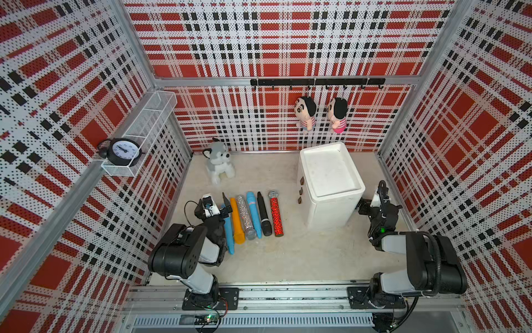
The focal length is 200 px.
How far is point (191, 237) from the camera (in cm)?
50.7
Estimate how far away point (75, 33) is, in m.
0.577
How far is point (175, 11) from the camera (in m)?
0.732
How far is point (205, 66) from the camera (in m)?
0.878
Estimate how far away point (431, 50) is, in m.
0.836
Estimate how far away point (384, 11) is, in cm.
73.6
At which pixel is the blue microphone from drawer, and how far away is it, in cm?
(250, 195), 102.2 cm
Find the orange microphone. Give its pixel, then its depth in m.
(239, 234), 0.882 m
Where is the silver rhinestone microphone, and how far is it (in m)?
(250, 233), 0.869 m
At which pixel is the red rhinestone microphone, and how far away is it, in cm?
(276, 219), 92.9 cm
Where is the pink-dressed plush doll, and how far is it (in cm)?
(337, 107), 95.5 cm
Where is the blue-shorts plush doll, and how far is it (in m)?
(305, 108), 0.930 m
